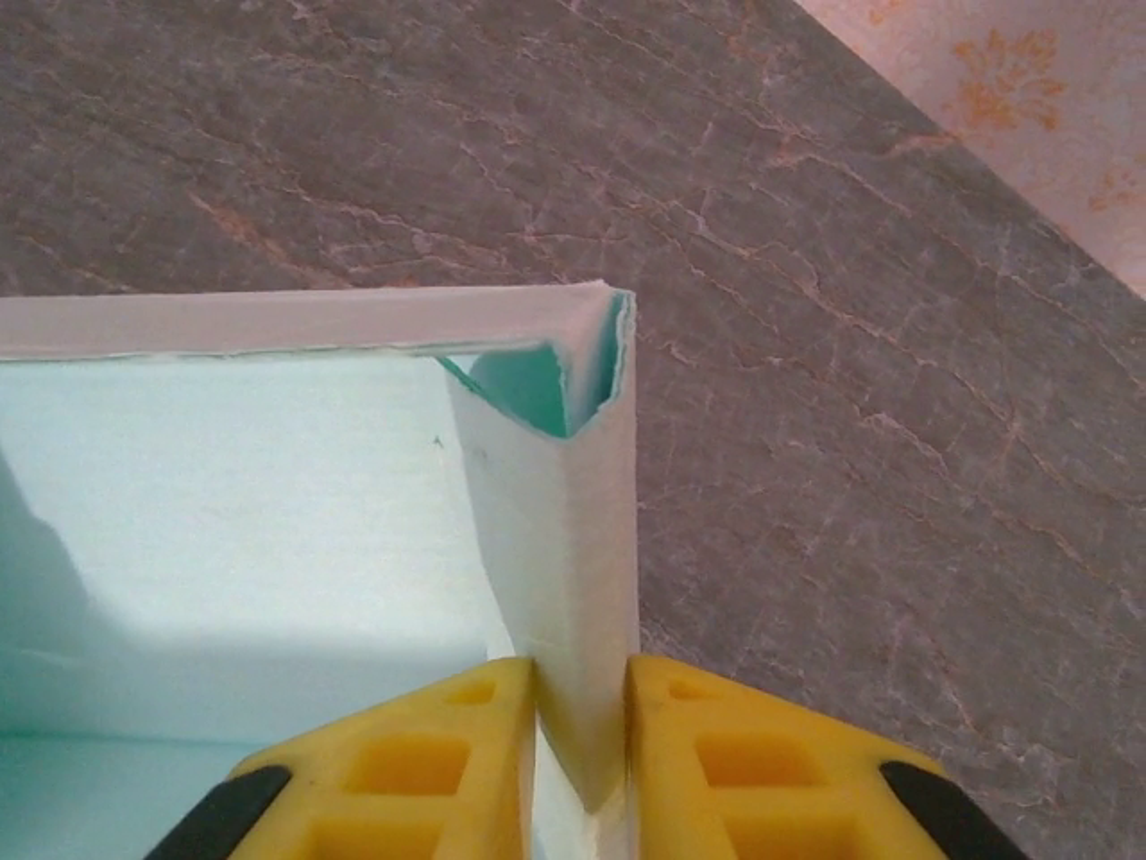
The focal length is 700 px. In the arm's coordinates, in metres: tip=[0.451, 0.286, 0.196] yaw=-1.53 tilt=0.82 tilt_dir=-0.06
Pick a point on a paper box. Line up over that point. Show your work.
Paper box: pixel (289, 509)
Where the gripper would land: (583, 687)
Offset right in the image ≈ -0.056 m
Offset up in the image ≈ 0.033 m
Image right, in the arm's axes = (cos(yaw), sin(yaw)) = (cos(-1.53), sin(-1.53)) = (0.041, -0.999)
Image up, in the arm's axes = (-sin(yaw), cos(yaw)) = (0.999, 0.041)
Move = offset right · image right + offset up · image up = -0.056 · (0.041, -0.999) + 0.033 · (0.999, 0.041) = (0.031, 0.057) m
New position = tip + move = (0.451, 0.286) + (0.031, 0.057) = (0.482, 0.343) m
Length of the move = √(0.031² + 0.057²) = 0.065 m
Lined up to begin with (within 0.02 m)? 0.065 ≥ 0.02, so no
